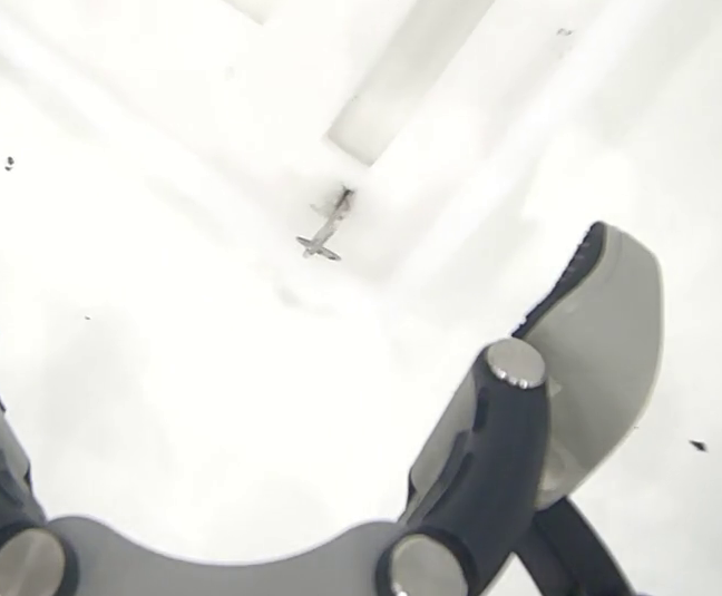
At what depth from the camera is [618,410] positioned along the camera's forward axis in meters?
0.093

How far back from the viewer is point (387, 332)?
11.06 inches

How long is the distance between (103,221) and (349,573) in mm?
272

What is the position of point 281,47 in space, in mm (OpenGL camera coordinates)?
(-33, 105, -209)

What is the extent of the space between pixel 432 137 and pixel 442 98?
0.052 ft

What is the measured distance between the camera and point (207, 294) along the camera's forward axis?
0.948 feet

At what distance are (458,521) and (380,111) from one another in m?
0.175

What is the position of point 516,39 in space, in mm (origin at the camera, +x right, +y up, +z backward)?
(59, 97, -199)

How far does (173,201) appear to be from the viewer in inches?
10.73

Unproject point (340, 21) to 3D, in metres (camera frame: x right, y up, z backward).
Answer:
(-0.008, 0.112, -0.204)

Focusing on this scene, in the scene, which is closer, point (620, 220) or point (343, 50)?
point (343, 50)

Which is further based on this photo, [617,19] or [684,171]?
[684,171]

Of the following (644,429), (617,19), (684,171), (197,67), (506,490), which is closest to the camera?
(506,490)

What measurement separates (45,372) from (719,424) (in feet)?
1.210

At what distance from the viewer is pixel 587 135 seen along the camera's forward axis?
230 mm

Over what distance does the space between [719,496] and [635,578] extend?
0.198 feet

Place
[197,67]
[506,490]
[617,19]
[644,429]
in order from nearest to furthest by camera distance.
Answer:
[506,490]
[617,19]
[197,67]
[644,429]

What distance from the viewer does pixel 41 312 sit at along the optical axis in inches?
12.24

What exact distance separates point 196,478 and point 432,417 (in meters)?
0.152

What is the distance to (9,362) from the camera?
32.9cm

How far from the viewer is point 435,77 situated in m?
0.208

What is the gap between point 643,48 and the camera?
21.3 centimetres
